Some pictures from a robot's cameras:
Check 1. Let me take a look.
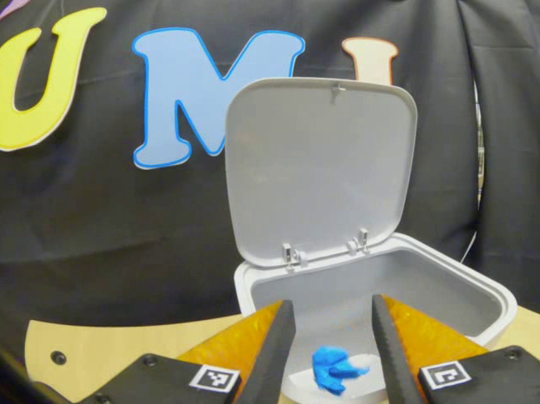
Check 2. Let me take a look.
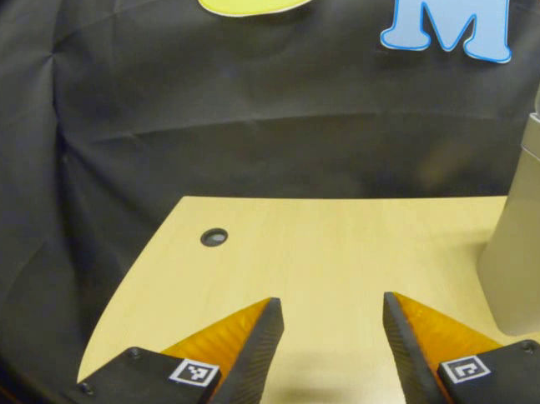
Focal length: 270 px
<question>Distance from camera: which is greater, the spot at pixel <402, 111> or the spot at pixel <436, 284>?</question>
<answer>Between the spot at pixel <402, 111> and the spot at pixel <436, 284>, the object deeper in the scene is the spot at pixel <402, 111>.</answer>
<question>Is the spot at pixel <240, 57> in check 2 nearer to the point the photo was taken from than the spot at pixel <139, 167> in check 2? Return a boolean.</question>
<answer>true</answer>
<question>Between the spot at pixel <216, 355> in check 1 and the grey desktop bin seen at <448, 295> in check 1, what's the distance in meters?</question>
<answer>Measured point to point, the spot at pixel <216, 355> in check 1 and the grey desktop bin seen at <448, 295> in check 1 are 0.294 metres apart.</answer>
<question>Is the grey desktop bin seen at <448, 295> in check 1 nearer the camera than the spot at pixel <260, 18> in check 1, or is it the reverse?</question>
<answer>Comparing the grey desktop bin seen at <448, 295> in check 1 and the spot at pixel <260, 18> in check 1, the smaller distance from the camera belongs to the grey desktop bin seen at <448, 295> in check 1.</answer>
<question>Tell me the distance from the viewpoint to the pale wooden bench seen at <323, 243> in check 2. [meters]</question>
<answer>The depth of the pale wooden bench seen at <323, 243> in check 2 is 0.467 metres.</answer>
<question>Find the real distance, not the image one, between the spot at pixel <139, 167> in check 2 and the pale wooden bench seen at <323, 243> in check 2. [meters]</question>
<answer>Measured point to point, the spot at pixel <139, 167> in check 2 and the pale wooden bench seen at <323, 243> in check 2 are 0.549 metres apart.</answer>
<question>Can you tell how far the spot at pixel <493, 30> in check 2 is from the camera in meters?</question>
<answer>Relative to the camera, the spot at pixel <493, 30> in check 2 sits at a depth of 0.294 metres.</answer>
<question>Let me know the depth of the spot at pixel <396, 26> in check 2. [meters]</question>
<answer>Measured from the camera, the spot at pixel <396, 26> in check 2 is 0.376 metres away.</answer>
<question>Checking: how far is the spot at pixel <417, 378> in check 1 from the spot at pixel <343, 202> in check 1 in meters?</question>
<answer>The distance separating the spot at pixel <417, 378> in check 1 and the spot at pixel <343, 202> in check 1 is roughly 0.244 metres.</answer>
